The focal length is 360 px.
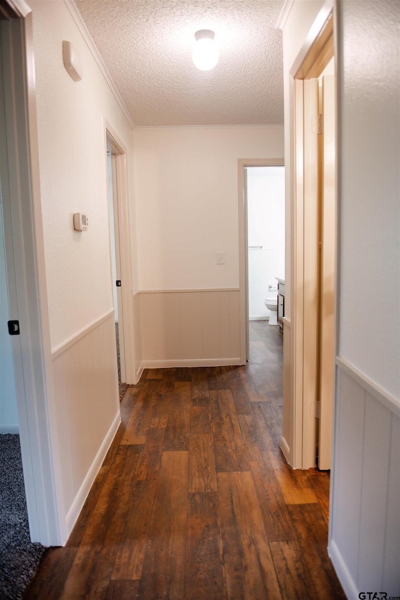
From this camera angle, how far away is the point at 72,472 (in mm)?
1620

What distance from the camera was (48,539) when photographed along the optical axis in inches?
57.7

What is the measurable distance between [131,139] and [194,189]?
75 centimetres

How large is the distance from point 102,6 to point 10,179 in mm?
1121

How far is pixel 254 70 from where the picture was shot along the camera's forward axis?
8.10ft

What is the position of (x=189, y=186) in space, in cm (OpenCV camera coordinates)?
(-11, -114, 362)

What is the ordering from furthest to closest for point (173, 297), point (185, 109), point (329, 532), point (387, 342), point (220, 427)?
point (173, 297), point (185, 109), point (220, 427), point (329, 532), point (387, 342)

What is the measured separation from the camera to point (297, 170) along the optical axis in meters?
1.79

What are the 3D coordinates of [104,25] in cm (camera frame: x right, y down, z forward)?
(-50, -146, 191)

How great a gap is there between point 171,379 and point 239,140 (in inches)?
95.9

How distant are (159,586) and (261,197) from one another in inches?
219

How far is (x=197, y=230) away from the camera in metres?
3.67

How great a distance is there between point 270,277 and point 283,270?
0.26 meters

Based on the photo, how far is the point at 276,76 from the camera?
8.39 ft

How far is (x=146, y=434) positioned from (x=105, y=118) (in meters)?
2.12

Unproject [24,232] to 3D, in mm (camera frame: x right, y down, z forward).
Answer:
(-638, -245, 1313)

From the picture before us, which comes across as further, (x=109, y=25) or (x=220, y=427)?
(x=220, y=427)

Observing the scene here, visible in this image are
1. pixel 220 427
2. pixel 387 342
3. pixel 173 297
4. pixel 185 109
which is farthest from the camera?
pixel 173 297

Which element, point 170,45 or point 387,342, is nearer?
point 387,342

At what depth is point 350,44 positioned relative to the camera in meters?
1.11

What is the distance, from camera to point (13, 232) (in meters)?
1.31

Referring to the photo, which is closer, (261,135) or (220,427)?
(220,427)

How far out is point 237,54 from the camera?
2.25 m
